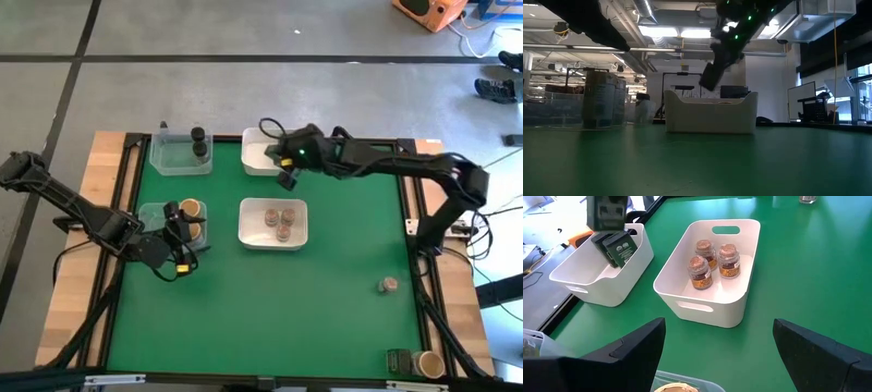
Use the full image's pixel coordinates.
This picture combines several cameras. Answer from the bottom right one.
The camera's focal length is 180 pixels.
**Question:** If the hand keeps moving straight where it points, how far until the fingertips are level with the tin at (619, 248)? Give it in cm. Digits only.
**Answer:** 31

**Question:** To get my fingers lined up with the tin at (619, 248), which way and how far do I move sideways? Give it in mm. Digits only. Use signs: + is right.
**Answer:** -190

